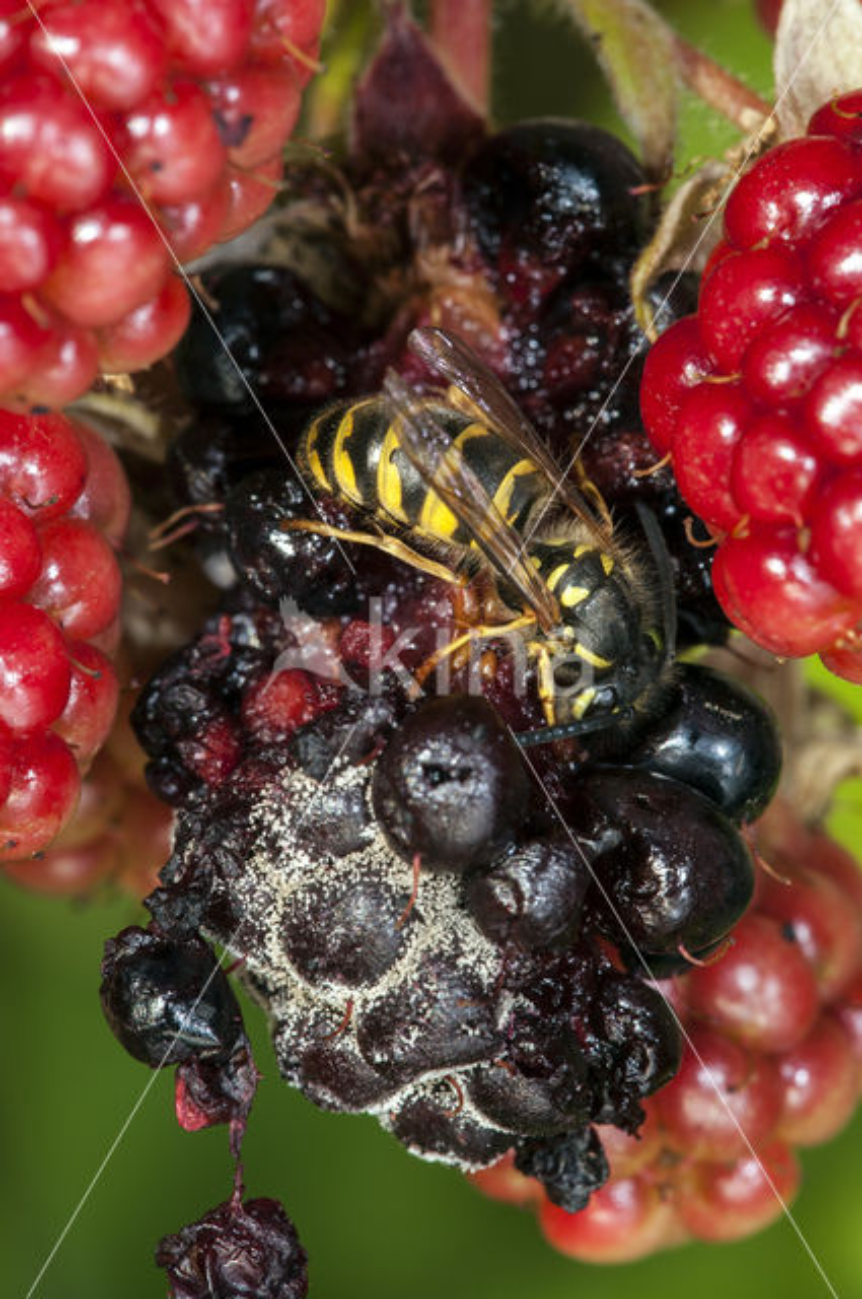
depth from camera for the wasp ~5.8cm
